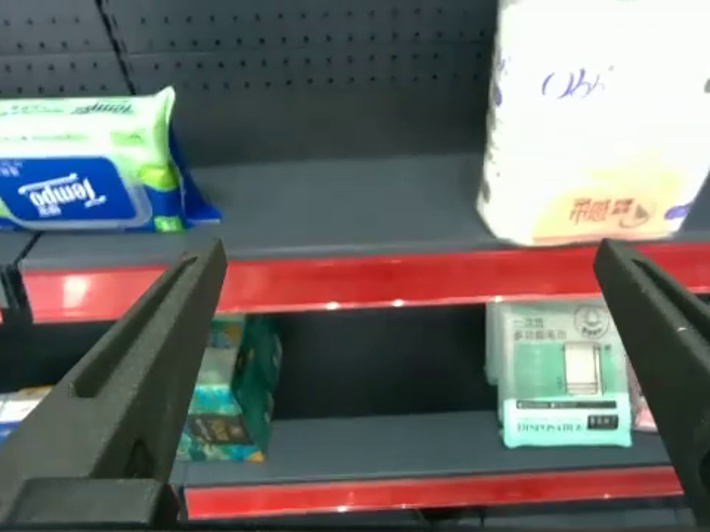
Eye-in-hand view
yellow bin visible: no
the surface at <441, 240> depth estimate: 35.7 cm
depth to the shelf at <348, 278>: 35.4 cm
